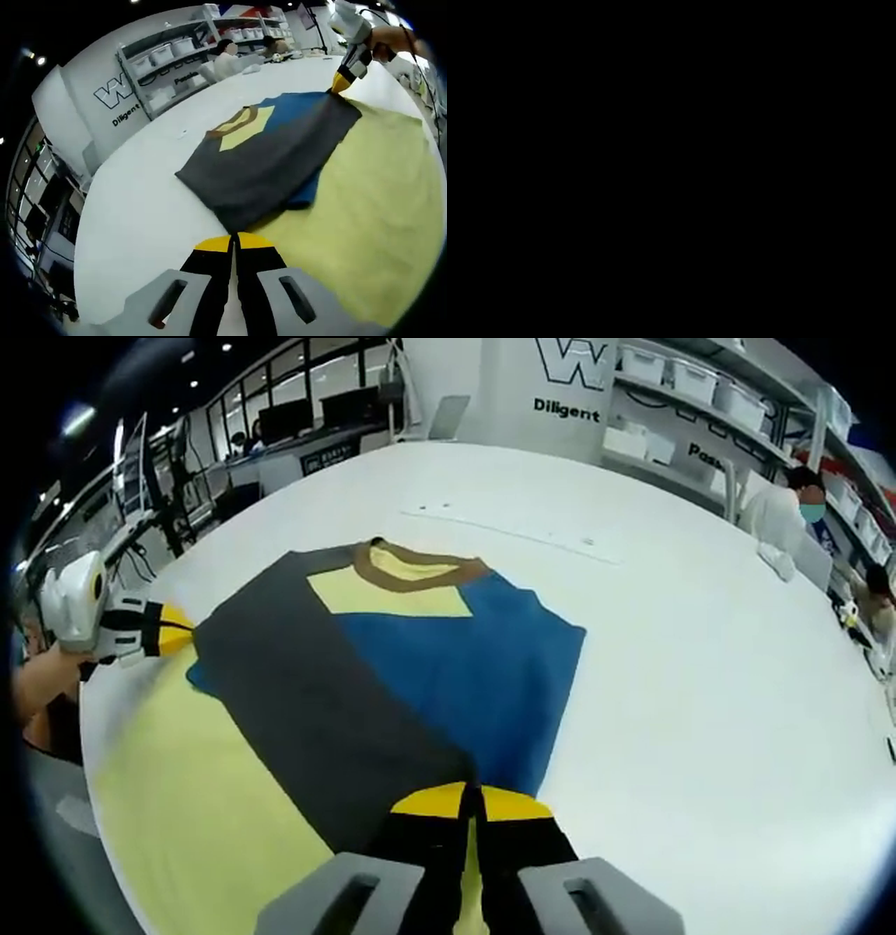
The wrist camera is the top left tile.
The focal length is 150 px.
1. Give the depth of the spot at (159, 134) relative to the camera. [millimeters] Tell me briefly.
Depth: 488 mm.
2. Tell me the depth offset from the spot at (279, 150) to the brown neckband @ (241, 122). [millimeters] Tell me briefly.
About 104 mm further away.
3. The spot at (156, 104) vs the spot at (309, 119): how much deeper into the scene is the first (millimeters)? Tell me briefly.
It's 1450 mm deeper.
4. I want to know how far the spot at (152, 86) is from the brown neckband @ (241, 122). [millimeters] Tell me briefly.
That's roughly 2487 mm.
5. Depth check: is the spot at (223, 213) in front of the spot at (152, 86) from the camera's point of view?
yes
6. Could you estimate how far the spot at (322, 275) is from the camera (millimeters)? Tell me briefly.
Depth: 70 mm.
